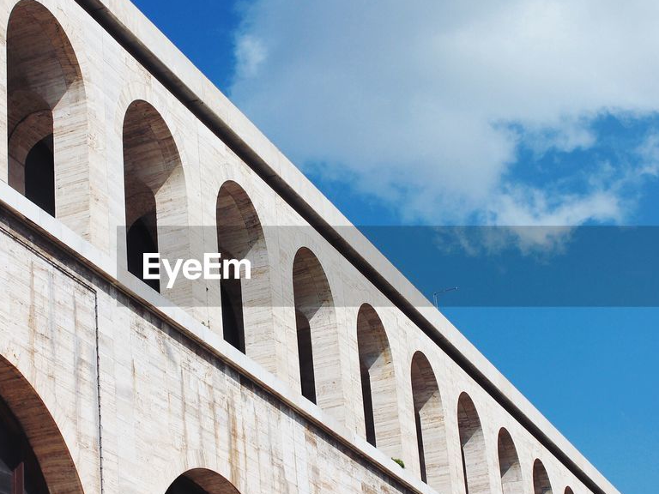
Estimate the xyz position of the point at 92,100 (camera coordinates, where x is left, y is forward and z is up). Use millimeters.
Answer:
(3233, 20073, 1994)

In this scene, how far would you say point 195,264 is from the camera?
2195 centimetres

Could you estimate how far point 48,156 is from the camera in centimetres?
2284

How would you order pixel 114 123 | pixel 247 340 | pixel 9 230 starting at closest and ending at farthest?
1. pixel 9 230
2. pixel 114 123
3. pixel 247 340

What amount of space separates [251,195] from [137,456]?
7.16 meters

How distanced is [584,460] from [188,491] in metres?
23.5

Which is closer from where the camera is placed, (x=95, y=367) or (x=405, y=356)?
(x=95, y=367)

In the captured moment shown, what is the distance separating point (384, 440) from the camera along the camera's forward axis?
28.6 metres

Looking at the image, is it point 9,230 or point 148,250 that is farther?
point 148,250

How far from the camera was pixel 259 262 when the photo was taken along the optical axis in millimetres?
24708

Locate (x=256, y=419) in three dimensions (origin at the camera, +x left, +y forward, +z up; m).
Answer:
(1.08, 22.04, -2.58)

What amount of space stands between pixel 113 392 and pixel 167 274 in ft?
13.3

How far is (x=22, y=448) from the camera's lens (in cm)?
1725

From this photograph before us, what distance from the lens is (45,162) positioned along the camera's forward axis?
22778 mm

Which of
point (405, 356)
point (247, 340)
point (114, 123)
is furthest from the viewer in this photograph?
point (405, 356)

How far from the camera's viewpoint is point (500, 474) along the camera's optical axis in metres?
35.7

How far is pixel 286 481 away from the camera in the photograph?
73.4 feet

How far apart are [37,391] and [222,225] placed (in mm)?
8398

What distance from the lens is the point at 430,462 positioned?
31.0 m

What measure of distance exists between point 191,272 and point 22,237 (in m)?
4.88

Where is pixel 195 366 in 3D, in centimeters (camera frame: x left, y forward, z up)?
(188, 2062, -168)

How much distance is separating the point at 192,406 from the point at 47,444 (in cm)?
333

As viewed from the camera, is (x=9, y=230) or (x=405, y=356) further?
(x=405, y=356)
